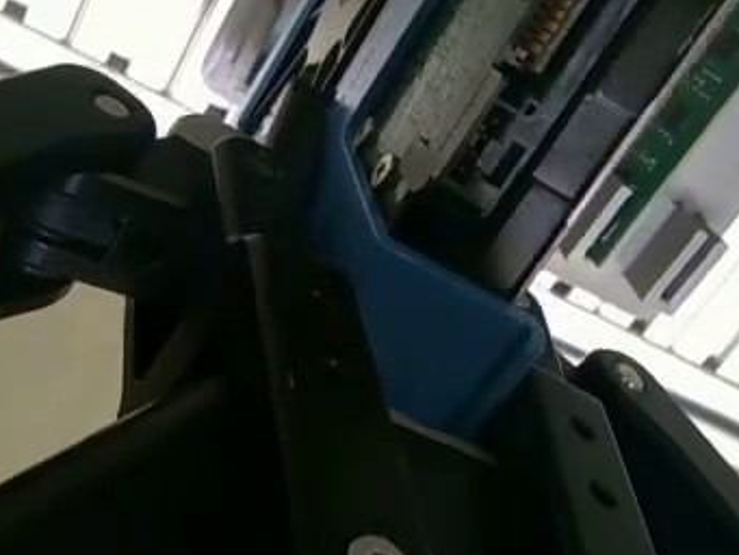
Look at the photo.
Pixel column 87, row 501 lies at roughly 7 cm from the camera.
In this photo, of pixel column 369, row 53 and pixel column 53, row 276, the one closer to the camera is pixel column 53, row 276.
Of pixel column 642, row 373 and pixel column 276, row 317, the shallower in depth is pixel column 276, row 317.
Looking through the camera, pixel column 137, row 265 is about 11 cm away.
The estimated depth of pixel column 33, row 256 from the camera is 10 cm.
